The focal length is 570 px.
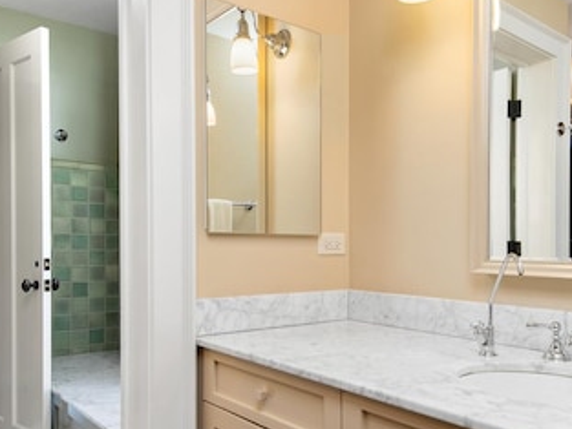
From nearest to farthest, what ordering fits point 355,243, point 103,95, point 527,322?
point 527,322
point 355,243
point 103,95

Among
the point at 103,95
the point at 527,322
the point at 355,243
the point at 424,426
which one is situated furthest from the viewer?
the point at 103,95

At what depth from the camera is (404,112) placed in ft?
6.06

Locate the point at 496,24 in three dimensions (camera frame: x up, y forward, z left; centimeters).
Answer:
(52, 157, -58)

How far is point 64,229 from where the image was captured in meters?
3.76

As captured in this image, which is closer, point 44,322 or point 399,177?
point 399,177

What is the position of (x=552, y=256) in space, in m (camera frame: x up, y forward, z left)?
(-0.11, 1.40, -0.69)

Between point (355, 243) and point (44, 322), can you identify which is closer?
point (355, 243)

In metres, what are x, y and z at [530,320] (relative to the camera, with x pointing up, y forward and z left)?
(-0.28, 1.41, -0.65)

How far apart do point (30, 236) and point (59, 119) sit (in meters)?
1.14

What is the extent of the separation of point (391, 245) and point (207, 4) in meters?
0.91

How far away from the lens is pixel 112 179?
3.97 meters

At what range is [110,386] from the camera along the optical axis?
2.93m

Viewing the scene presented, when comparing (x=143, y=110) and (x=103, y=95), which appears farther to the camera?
(x=103, y=95)

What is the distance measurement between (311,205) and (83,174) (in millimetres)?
2363

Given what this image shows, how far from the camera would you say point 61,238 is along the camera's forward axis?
374 centimetres

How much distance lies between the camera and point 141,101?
1657 mm

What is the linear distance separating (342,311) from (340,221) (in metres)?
0.32

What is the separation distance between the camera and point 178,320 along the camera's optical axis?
160 cm

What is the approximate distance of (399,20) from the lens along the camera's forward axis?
188 centimetres

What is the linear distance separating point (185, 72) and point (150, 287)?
1.97ft

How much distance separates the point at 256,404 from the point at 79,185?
280 cm

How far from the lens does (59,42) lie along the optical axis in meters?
3.90
